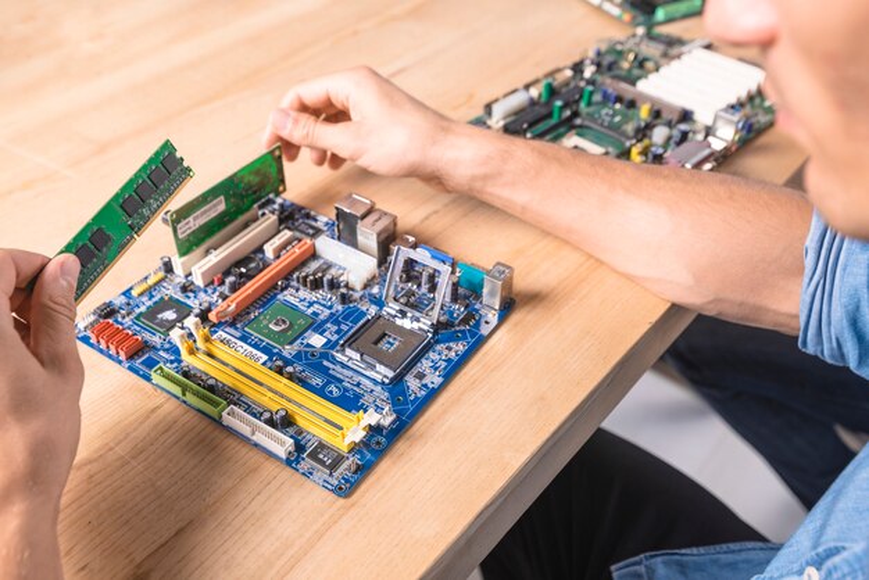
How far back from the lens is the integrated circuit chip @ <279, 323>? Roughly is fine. around 77 cm
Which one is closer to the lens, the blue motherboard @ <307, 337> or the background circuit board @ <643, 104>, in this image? the blue motherboard
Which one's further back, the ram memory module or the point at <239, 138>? the point at <239, 138>
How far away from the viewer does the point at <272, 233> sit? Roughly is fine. around 84 cm
